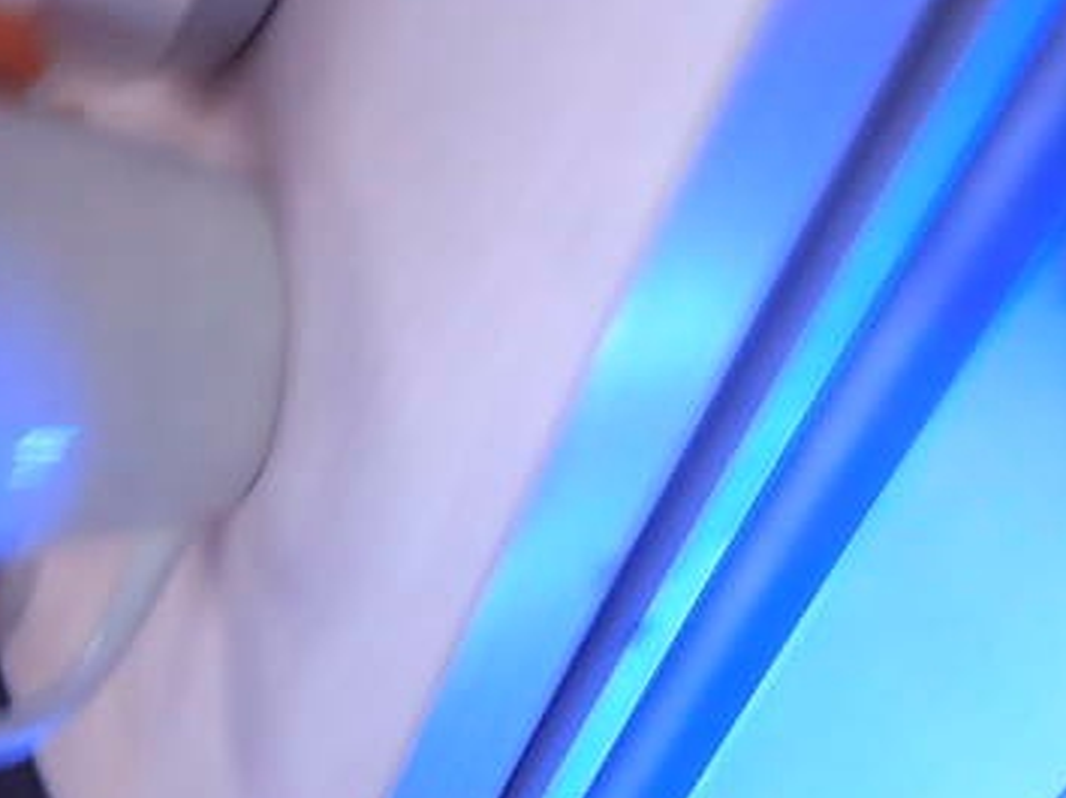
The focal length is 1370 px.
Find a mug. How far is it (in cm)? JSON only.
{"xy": [43, 359], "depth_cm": 24.9}
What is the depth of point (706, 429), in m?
0.20
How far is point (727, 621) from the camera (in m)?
0.23
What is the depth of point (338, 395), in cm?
26.4
